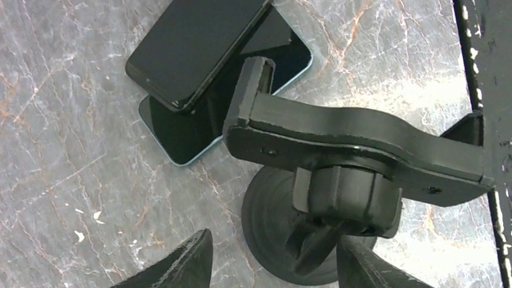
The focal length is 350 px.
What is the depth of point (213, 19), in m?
0.29
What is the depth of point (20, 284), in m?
0.32
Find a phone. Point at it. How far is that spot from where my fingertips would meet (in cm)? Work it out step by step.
Where the fingertips would meet: pixel (274, 241), depth ≈ 14.9 cm
Phone: pixel (186, 131), depth ≈ 29.7 cm
Forward = object depth − fingertip depth = 29.7 − 14.9 = 14.8 cm
Right of the fingertips ≈ -7.7 cm
Down from the fingertips ≈ -7.4 cm
Straight-line distance = √(forward² + right² + down²) = √(14.8² + (-7.7)² + (-7.4)²) = 18.3 cm
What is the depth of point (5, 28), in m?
0.32
